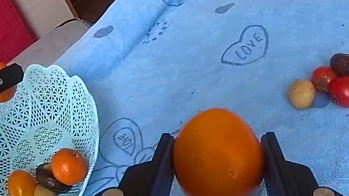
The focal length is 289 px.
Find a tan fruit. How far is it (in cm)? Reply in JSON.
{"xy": [301, 94], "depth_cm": 25.6}
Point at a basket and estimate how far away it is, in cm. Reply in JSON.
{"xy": [33, 119], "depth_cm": 33.1}
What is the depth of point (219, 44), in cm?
39.3
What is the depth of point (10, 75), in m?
0.208
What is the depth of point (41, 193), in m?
0.247
